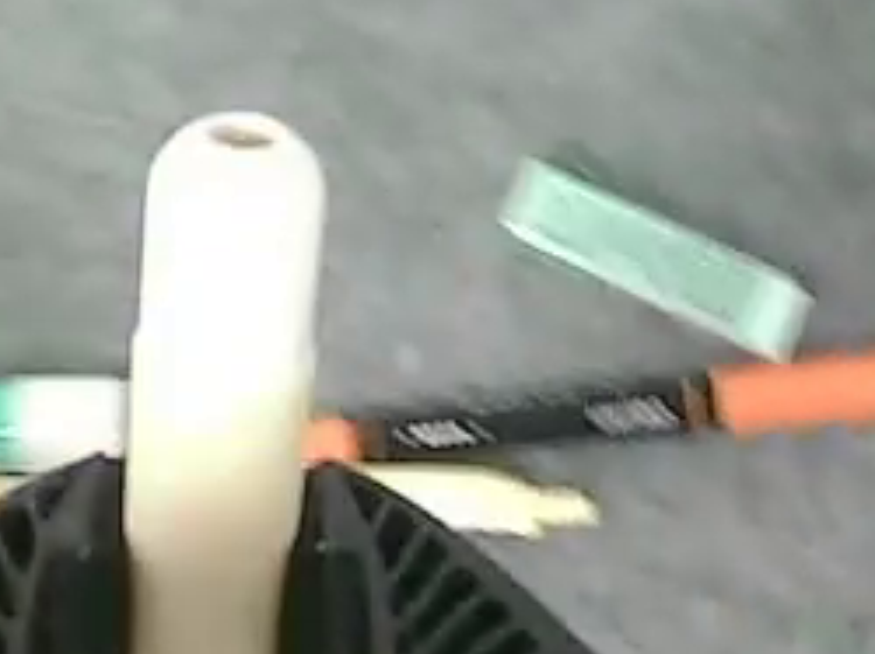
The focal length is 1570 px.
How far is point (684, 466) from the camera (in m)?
0.32
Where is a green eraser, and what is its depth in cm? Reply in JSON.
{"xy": [656, 264], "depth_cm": 31.9}
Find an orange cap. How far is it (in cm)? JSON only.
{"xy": [824, 393], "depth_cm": 31.3}
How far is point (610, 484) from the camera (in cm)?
32.4
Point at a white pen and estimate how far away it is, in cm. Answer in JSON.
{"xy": [225, 292], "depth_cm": 11.6}
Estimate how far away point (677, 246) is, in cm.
32.1
